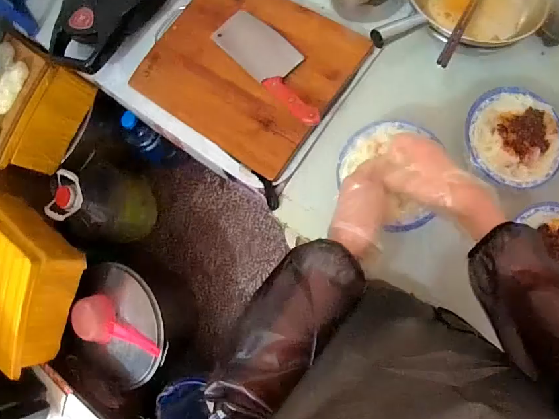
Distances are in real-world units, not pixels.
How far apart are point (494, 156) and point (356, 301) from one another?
12.87 inches

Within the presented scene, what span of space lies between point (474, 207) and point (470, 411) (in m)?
0.234

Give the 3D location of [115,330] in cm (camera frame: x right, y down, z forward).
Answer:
(-53.4, 36.2, 117.6)

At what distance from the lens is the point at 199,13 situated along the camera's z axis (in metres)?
0.733

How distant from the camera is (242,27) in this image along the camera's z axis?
4.689 ft

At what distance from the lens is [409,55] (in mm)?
677

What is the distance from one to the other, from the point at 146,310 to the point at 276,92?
813mm

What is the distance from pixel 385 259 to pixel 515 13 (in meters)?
0.478

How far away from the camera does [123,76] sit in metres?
0.761

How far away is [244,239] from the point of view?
4.728 feet

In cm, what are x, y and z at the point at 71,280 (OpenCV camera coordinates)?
(-60.4, 18.4, 104.1)

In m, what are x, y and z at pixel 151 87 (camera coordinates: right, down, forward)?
(-0.257, -0.233, 0.741)

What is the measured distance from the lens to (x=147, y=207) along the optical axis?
147.1 centimetres

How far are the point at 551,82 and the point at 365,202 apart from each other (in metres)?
0.469

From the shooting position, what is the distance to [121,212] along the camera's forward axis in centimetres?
135.3

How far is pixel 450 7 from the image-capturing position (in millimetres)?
604

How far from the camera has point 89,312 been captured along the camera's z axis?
3.867 ft

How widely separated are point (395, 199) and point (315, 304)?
15.8cm
